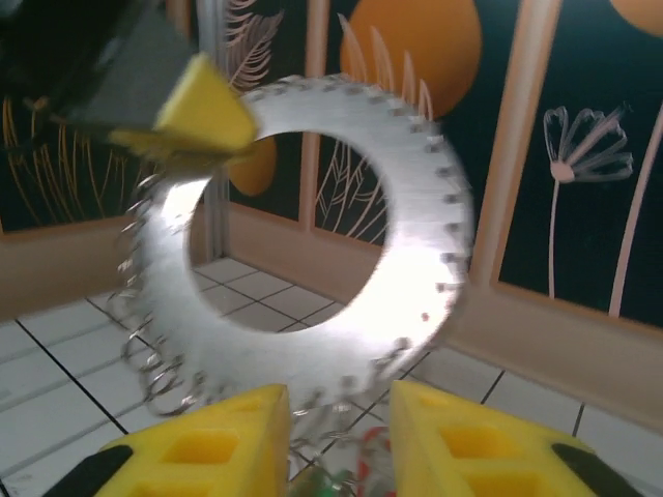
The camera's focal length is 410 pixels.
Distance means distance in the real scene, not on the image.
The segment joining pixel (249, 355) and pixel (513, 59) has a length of 53.4 centimeters.
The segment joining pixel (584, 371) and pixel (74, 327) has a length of 72.5 centimeters.
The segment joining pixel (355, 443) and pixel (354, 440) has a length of 0.4 centimeters.
